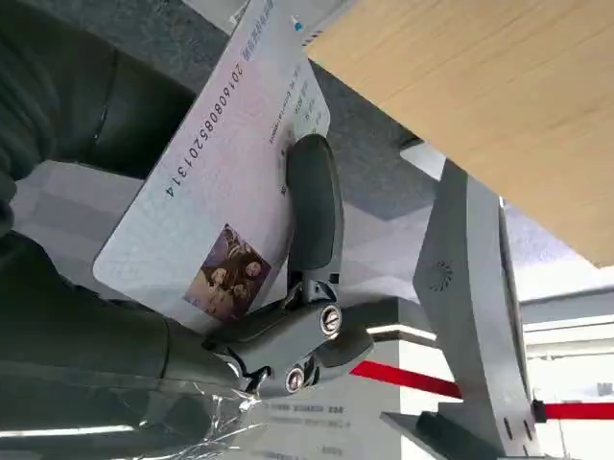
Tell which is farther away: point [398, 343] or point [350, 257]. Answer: point [398, 343]
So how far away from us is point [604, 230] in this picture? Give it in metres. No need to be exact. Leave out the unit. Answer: 0.4
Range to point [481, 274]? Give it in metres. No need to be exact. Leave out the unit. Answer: 1.2
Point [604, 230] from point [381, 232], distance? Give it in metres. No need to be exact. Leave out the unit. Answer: 1.8
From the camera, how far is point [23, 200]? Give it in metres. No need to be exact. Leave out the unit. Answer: 2.1
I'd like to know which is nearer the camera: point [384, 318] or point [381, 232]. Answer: point [381, 232]
